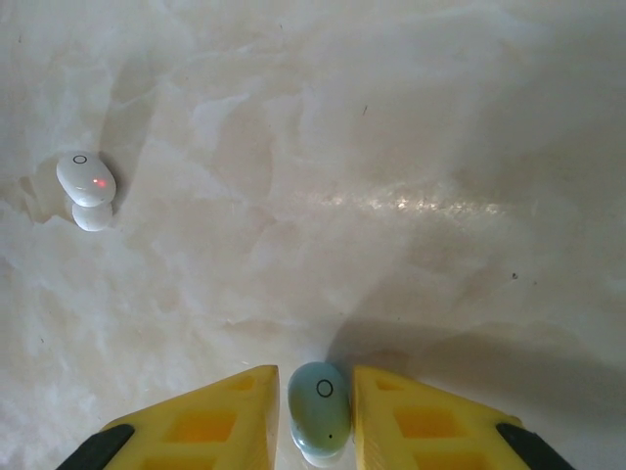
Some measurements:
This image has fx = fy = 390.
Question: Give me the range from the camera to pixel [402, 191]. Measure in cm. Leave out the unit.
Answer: 8.7

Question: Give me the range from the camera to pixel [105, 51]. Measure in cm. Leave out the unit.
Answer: 13.1

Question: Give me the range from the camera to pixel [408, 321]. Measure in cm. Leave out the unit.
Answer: 9.0

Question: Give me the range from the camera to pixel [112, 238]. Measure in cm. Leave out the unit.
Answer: 14.2

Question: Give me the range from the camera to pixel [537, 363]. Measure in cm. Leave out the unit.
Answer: 7.8

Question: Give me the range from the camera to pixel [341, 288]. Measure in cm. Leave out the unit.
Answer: 9.8

